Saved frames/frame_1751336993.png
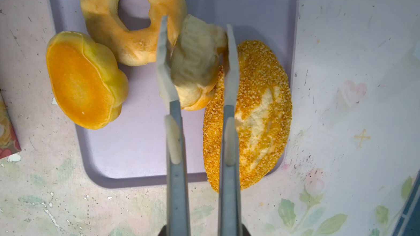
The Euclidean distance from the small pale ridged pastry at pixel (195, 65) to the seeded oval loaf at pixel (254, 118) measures 7.7 cm.
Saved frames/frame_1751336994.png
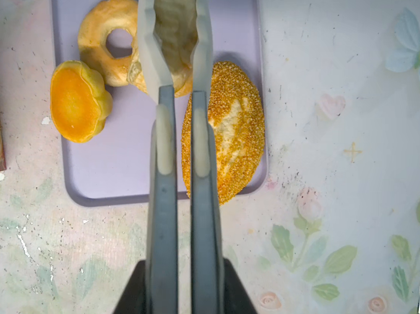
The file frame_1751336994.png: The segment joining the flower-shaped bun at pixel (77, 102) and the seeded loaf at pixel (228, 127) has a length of 17.2 cm.
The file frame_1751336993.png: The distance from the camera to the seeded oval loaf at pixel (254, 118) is 18.0 cm.
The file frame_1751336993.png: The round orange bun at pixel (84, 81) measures 7.2 cm across.
